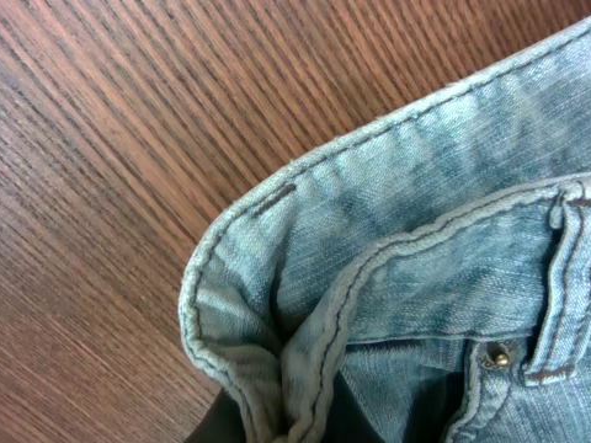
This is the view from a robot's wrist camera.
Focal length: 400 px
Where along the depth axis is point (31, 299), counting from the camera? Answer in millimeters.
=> 93 mm.
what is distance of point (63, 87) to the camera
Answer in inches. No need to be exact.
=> 3 in.
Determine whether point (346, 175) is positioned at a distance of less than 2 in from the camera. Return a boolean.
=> False
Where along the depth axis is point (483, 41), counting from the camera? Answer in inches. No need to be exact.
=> 3 in.
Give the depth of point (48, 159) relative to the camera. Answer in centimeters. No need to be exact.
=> 8 cm.
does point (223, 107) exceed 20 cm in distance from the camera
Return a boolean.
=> False
